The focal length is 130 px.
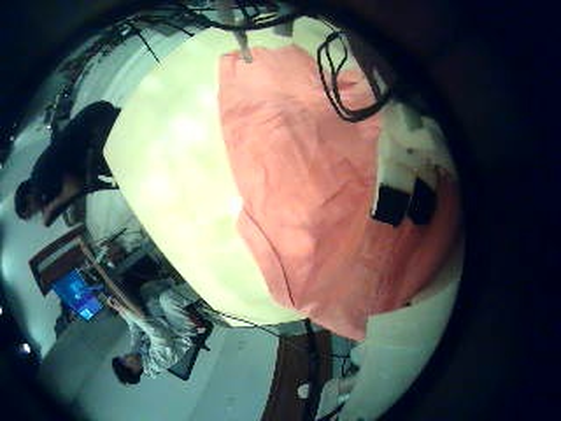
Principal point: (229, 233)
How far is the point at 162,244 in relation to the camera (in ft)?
1.12

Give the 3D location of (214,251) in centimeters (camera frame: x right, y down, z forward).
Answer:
(-3.2, 4.1, 29.1)

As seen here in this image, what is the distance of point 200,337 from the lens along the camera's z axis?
3.394 feet

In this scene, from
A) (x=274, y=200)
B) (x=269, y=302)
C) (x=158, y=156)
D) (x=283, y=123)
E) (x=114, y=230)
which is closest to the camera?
(x=283, y=123)

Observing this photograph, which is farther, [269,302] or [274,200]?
[269,302]

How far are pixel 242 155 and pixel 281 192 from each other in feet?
0.26

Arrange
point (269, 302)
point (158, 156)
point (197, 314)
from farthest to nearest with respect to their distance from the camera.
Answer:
1. point (197, 314)
2. point (269, 302)
3. point (158, 156)

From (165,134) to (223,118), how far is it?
0.411 feet

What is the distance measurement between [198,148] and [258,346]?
198.0cm

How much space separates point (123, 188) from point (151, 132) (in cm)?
18.9

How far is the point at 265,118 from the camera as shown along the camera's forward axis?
0.14 m

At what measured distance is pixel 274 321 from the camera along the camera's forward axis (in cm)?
35.5

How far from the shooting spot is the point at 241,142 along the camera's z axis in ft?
0.54

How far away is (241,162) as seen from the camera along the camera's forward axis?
18.2cm

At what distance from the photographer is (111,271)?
73.2cm

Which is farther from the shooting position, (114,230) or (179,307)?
(114,230)

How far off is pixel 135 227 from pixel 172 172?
65.67 inches

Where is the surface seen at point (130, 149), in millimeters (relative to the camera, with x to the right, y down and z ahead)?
(-242, -205, 237)

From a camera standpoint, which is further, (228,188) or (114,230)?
(114,230)

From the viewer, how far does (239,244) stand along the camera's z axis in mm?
262

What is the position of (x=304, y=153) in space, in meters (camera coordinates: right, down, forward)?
(0.099, -0.106, 0.141)

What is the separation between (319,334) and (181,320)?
4.047 feet

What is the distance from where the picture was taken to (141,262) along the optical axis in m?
1.57
